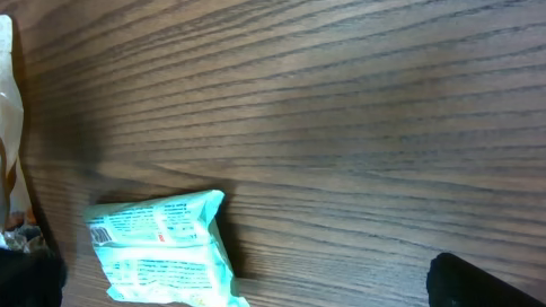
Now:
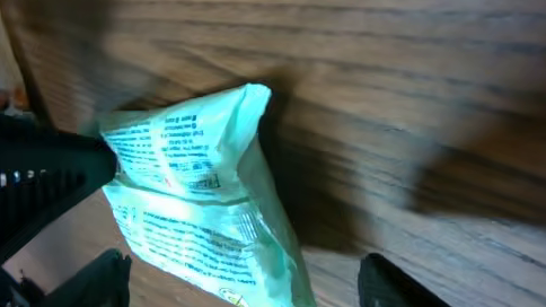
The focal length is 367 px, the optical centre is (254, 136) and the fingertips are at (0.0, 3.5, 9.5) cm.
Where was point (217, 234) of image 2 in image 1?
[191, 263]
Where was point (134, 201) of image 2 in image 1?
[129, 255]
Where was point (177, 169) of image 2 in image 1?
[172, 230]
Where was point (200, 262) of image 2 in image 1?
[178, 282]
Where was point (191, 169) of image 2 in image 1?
[181, 230]
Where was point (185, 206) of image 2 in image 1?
[172, 250]
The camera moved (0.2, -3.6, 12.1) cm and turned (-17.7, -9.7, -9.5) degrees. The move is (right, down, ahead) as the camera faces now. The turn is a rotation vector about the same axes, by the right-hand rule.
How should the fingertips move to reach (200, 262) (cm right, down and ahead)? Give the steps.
In image 1: (178, 282)
Lens distortion: small
With the camera's turn undone = (178, 282) rotated by (17.7, 9.7, 9.5) degrees = (232, 152)
Disparity in y = 152 - 262 = -110 px
Pixels from centre = 152 - 136 = 16 px
Depth = (focal length * move down - pixels from centre * move ahead) / disparity = (367 * (-3.6) - 16 * 12.1) / (-110) = (-1321.2 - 193.6) / (-110) = -1514.8 / (-110) = 13.8 cm
Right of the camera = (x - centre x) * depth / focal length = (200 - 254) * 13.8 / 367 = -2.0 cm
Down from the camera = (y - centre y) * depth / focal length = (262 - 136) * 13.8 / 367 = 4.7 cm
Offset = (right, down, depth) - fingertips = (-2.0, 4.7, 13.8) - (0.0, 3.5, 9.5) = (-2.0, 1.2, 4.3) cm
Would closing now pinch that exact spot? no
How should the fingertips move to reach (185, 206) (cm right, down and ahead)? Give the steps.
In image 1: (172, 250)
Lens distortion: small
With the camera's turn undone = (172, 250) rotated by (17.7, 9.7, 9.5) degrees = (230, 123)
Disparity in y = 123 - 206 = -83 px
Pixels from centre = 123 - 136 = -13 px
Depth = (focal length * move down - pixels from centre * move ahead) / disparity = (367 * (-3.6) - (-13) * 12.1) / (-83) = (-1321.2 - (-157.3)) / (-83) = -1163.9 / (-83) = 14.0 cm
Right of the camera = (x - centre x) * depth / focal length = (185 - 254) * 14.0 / 367 = -2.6 cm
Down from the camera = (y - centre y) * depth / focal length = (206 - 136) * 14.0 / 367 = 2.7 cm
Offset = (right, down, depth) - fingertips = (-2.6, 2.7, 14.0) - (0.0, 3.5, 9.5) = (-2.6, -0.8, 4.5) cm
Would closing now pinch that exact spot? no
